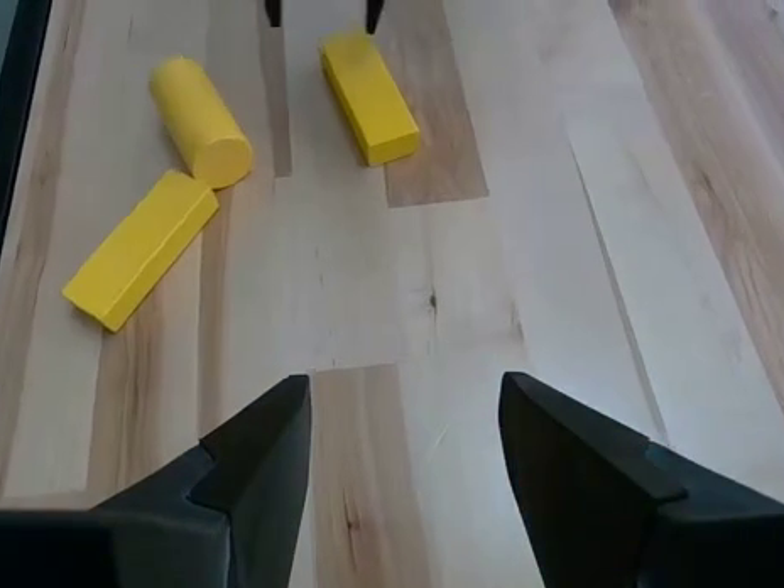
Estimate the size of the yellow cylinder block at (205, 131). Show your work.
Actual size ~ 6.7 cm
Opposite edges: (167, 62), (234, 183)
Apparent size = sqrt((234 - 167)**2 + (183 - 62)**2) = 138 px
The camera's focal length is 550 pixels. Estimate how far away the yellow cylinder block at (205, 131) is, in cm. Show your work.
Distance from the camera = focal length * actual size / apparent size = 550 * 6.7 / 138 = 26.7 cm
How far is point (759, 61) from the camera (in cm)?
27.1
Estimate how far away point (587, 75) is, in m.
0.275
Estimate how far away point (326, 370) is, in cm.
22.1
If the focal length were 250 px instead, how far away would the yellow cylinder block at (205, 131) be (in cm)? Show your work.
Distance from the camera = focal length * actual size / apparent size = 250 * 6.7 / 138 = 12.1 cm
